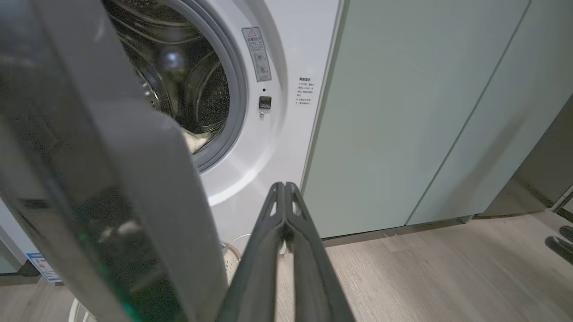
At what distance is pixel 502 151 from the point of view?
25.67 inches

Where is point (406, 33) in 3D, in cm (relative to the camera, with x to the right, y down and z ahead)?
(20.5, -20.7, 35.6)

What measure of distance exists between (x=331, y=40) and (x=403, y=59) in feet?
0.480

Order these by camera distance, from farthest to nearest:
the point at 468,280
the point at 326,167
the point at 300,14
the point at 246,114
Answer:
the point at 468,280 > the point at 326,167 > the point at 246,114 > the point at 300,14

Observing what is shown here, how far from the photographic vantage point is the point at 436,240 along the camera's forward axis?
807 millimetres

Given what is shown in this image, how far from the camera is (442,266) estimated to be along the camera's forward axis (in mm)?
707

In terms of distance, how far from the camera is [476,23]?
37.7cm

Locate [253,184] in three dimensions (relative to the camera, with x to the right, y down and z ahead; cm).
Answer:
(-6.6, 5.8, 45.2)

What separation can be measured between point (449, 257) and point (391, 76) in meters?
0.717

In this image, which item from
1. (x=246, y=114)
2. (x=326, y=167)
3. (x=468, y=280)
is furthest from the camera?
(x=468, y=280)

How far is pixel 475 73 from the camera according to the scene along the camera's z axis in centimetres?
44.6

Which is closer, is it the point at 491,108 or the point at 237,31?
the point at 237,31

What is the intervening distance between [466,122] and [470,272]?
526 millimetres

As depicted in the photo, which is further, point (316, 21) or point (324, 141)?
point (324, 141)

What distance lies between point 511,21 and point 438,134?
0.858 feet

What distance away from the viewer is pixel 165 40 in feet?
1.808

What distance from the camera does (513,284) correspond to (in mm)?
660

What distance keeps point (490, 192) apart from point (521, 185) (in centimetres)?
18.9

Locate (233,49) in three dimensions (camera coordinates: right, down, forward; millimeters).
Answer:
(-77, -159, 322)

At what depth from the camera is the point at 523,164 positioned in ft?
2.417

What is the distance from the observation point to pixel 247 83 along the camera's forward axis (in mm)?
357

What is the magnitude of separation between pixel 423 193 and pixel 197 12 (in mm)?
731

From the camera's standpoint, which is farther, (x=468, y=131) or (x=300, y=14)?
(x=468, y=131)
